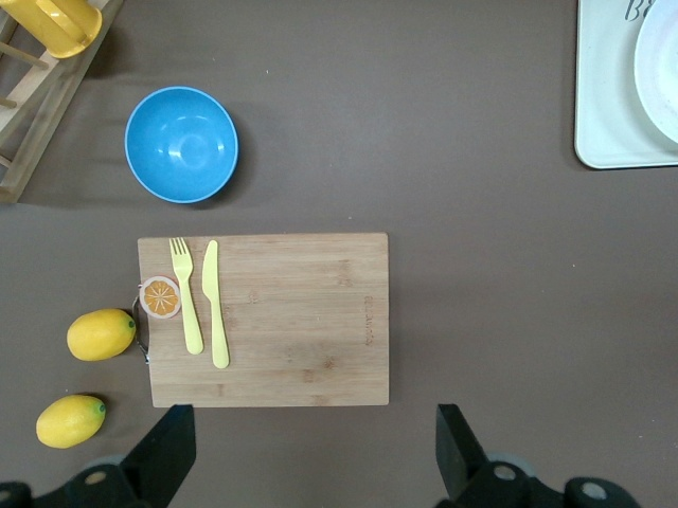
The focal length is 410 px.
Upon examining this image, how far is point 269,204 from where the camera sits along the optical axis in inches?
21.33

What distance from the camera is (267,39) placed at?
1.692 feet

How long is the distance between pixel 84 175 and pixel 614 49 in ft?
2.301

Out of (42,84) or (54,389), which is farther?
(54,389)

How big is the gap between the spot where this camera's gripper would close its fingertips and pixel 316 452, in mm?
474

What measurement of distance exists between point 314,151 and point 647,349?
0.530 metres

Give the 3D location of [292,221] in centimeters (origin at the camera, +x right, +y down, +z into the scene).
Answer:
(-6.5, -4.9, 54.4)

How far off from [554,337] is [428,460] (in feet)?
0.818

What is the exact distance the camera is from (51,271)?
1.826ft

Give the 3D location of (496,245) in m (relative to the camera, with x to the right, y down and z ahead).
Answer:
(0.205, -0.018, 0.546)

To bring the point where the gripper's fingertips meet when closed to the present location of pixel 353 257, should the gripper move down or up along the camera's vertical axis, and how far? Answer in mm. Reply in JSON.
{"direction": "up", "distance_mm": 63}

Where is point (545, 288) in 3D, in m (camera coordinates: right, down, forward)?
(0.274, 0.040, 0.552)

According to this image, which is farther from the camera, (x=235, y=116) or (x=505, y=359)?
(x=505, y=359)

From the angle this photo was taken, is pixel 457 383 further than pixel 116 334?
Yes

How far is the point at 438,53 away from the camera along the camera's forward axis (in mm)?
516

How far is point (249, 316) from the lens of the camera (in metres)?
0.548

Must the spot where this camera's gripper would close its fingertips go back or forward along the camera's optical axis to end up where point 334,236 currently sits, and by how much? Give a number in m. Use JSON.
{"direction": "forward", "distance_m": 0.370}

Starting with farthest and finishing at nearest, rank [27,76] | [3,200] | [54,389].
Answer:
[54,389], [3,200], [27,76]

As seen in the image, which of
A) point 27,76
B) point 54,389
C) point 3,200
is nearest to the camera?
point 27,76

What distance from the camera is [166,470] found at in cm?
12.7

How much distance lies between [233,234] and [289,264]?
0.086 m

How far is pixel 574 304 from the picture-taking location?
0.555 m

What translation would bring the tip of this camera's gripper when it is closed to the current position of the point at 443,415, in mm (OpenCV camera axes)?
(45, -9, -24)

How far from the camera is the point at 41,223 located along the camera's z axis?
54.9 cm

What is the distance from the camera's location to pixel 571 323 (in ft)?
1.832

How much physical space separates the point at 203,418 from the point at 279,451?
117mm

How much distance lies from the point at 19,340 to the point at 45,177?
0.232 metres
